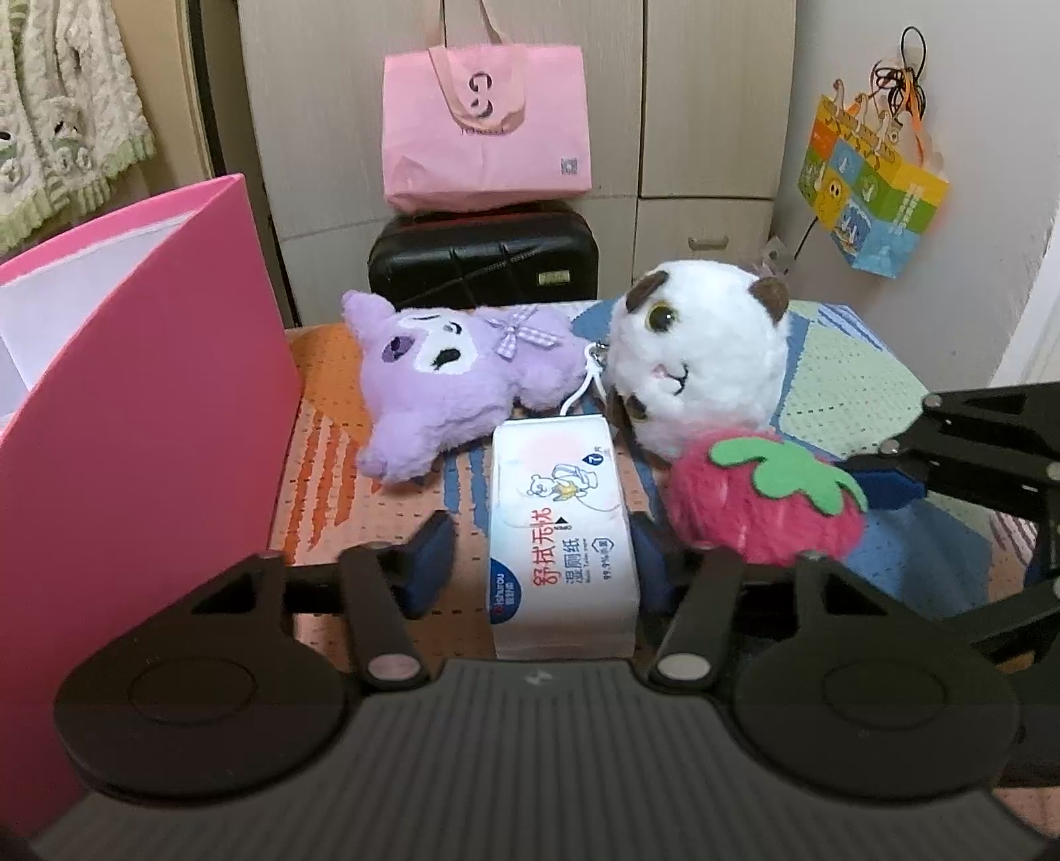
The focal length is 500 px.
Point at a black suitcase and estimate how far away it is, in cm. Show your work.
Position in the image: (517, 255)
Edge pixels: (368, 266), (597, 249)
Apparent size = sqrt((597 - 368)^2 + (266 - 249)^2) = 230 px
True size ≈ 33.9 cm
Distance = focal length * true size / apparent size = 500 * 33.9 / 230 = 73.7 cm
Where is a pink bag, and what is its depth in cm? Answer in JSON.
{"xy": [483, 126], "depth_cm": 63.7}
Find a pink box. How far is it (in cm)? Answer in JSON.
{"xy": [152, 390], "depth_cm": 9.4}
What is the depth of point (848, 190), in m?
0.58
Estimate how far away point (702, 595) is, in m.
0.08
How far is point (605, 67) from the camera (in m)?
0.70
